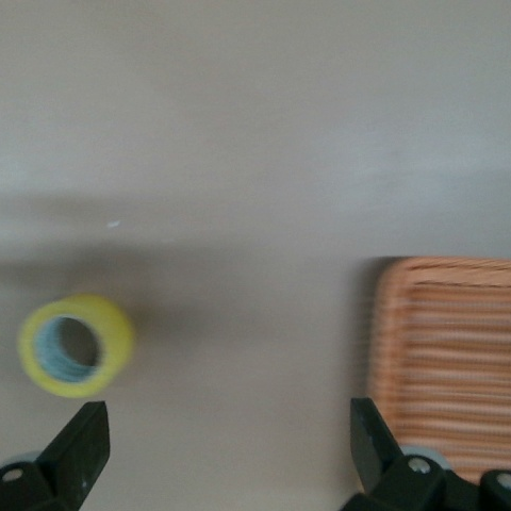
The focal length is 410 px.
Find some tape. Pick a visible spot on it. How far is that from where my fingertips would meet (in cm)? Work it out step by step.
Where the fingertips would meet: pixel (229, 407), depth ≈ 16.4 cm
Tape: pixel (70, 369), depth ≈ 46.6 cm
Ahead = object depth - fingertip depth = 46.6 - 16.4 = 30.2 cm
Right of the fingertips ≈ -20.1 cm
Down from the fingertips ≈ 6.9 cm
Distance = sqrt(ahead^2 + right^2 + down^2) = sqrt(30.2^2 + (-20.1)^2 + 6.9^2) = 36.9 cm
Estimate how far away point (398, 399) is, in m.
0.469
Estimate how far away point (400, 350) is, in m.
0.463
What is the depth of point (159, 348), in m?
0.479
